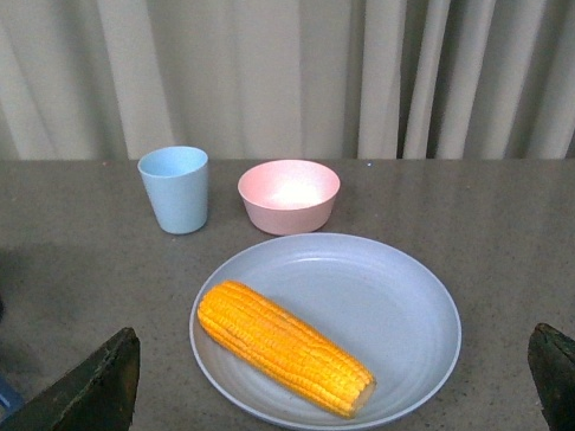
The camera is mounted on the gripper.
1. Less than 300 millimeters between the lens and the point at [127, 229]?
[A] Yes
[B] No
B
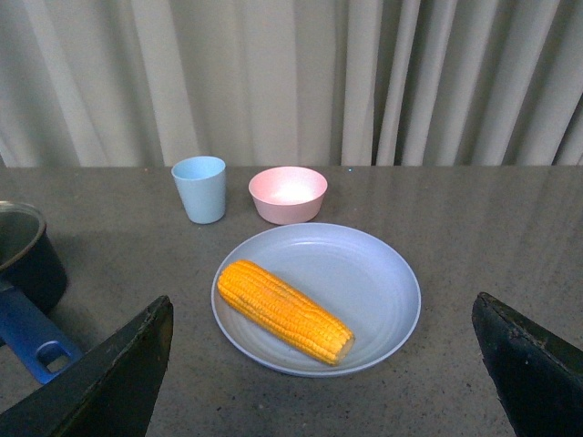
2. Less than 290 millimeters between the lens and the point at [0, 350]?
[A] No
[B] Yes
A
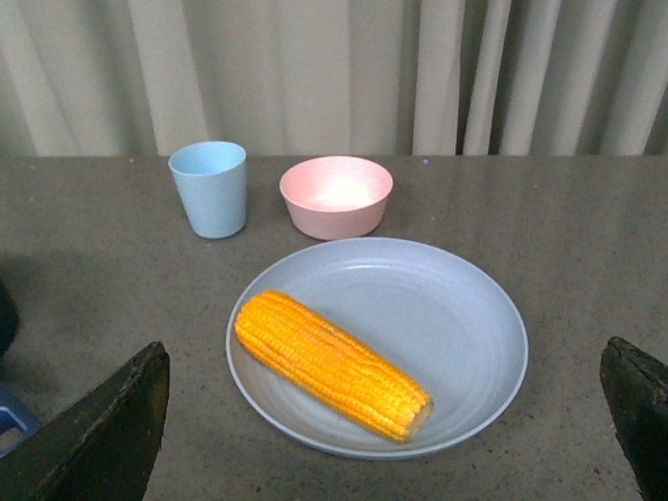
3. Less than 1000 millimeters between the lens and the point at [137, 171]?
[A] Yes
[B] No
A
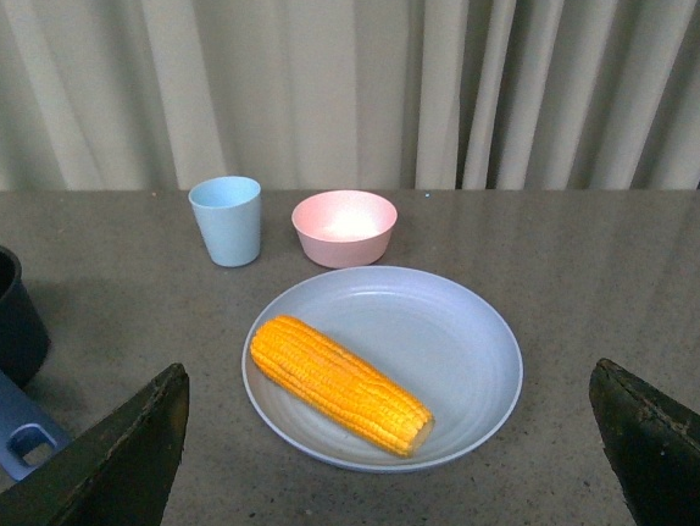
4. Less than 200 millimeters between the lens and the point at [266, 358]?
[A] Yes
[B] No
B
